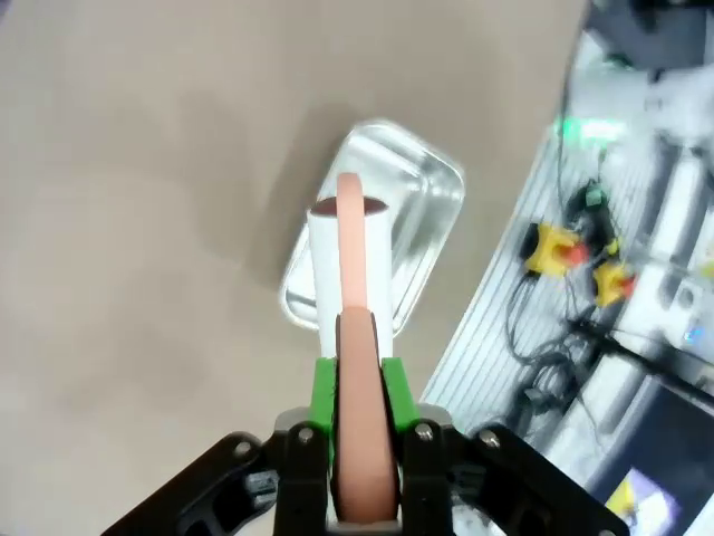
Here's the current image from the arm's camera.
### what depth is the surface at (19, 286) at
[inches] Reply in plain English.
The z-distance from the camera to the surface at (19, 286) is 11.3in.

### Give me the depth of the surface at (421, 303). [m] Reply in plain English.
The surface at (421, 303) sits 0.449m from the camera.

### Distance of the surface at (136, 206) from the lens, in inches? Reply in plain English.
From where the picture was taken, the surface at (136, 206) is about 12.4in away.

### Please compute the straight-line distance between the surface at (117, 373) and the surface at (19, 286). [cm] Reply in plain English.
The surface at (19, 286) lies at a distance from the surface at (117, 373) of about 13.2cm.

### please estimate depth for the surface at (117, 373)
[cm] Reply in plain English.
The estimated depth of the surface at (117, 373) from the camera is 34.6cm.

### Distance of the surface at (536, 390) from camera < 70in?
Yes

